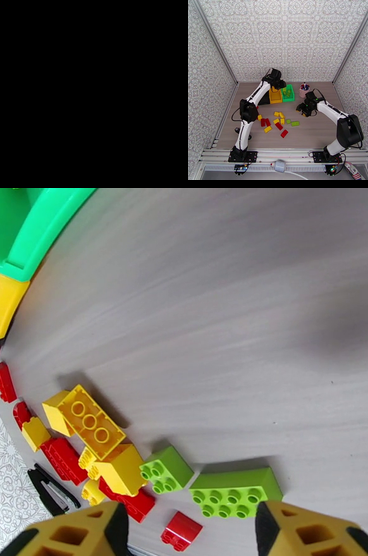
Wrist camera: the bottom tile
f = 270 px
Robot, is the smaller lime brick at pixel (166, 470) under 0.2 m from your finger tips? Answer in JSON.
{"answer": true}
